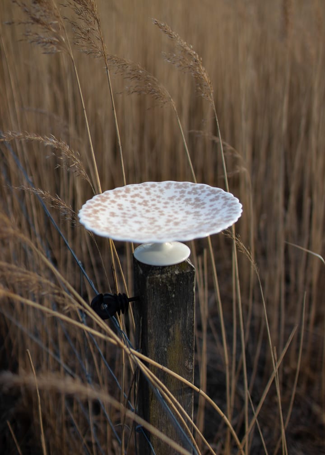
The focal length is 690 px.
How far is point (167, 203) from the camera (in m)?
0.941
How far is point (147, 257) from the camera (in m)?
0.893
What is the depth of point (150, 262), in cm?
88.8
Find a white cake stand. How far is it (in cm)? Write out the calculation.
Position in the image: (160, 216)
Opposite edges: (80, 220), (241, 212)
Apparent span = √((241 - 80)² + (220 - 212)²) = 161 px
Physical span ≈ 21.0 cm
Distance = focal length · physical span / apparent span = 690 · 21.0 / 161 = 90.0 cm
